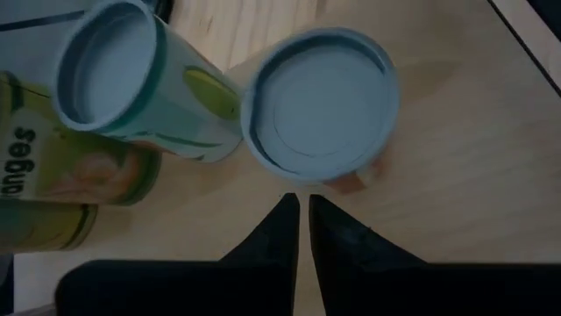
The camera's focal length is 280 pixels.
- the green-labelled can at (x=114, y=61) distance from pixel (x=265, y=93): 7.4 centimeters
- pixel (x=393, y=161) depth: 15.3 centimeters
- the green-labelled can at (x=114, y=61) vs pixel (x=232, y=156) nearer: The green-labelled can at (x=114, y=61)
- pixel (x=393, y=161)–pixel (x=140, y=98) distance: 12.8 centimeters
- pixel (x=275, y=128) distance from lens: 12.1 centimeters
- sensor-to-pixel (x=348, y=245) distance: 6.7 centimeters
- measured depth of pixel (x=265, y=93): 12.5 centimeters
